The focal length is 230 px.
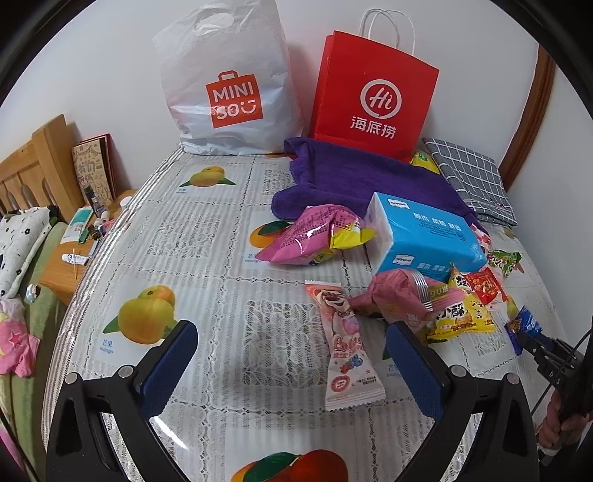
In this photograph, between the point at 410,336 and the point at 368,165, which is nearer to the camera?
the point at 410,336

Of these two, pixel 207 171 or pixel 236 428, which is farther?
pixel 207 171

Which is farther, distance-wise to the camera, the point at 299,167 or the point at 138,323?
the point at 299,167

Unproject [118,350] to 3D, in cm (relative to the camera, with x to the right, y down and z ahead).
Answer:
(-14.5, 7.7, 13.7)

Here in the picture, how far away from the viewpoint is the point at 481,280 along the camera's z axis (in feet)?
0.665

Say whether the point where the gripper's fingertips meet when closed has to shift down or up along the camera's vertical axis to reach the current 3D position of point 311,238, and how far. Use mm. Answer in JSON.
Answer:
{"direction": "up", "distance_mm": 51}

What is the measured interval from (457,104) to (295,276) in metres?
0.635

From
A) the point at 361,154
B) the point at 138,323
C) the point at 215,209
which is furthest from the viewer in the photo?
the point at 361,154

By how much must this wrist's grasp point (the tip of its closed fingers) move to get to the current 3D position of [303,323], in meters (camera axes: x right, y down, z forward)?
(0.010, 0.022, 0.062)

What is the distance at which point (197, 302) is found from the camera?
0.190 metres

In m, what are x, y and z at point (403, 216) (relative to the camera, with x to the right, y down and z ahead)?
(0.119, -0.044, 0.222)

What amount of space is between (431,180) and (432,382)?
1.596 ft

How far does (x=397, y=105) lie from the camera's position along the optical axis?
0.337 m

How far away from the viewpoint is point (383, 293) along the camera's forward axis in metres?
0.177

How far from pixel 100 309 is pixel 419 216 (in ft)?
1.151

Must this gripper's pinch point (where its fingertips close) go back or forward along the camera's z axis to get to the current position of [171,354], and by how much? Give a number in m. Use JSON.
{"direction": "back", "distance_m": 0.053}

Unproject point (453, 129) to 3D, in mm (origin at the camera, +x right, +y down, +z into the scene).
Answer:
(452, -358, 442)

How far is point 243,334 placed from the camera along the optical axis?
17.7 cm

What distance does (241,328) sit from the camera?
0.180 meters

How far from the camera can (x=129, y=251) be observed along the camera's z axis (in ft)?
0.697

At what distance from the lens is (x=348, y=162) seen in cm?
41.3

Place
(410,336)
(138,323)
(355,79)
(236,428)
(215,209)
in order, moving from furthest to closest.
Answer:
(355,79) > (215,209) > (138,323) > (236,428) > (410,336)

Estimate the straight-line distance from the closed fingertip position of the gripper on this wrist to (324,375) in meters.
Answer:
0.069

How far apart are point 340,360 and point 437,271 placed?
164 mm

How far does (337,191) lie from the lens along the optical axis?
33.9 cm

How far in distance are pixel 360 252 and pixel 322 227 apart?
89mm

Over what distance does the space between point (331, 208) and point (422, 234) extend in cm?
10.1
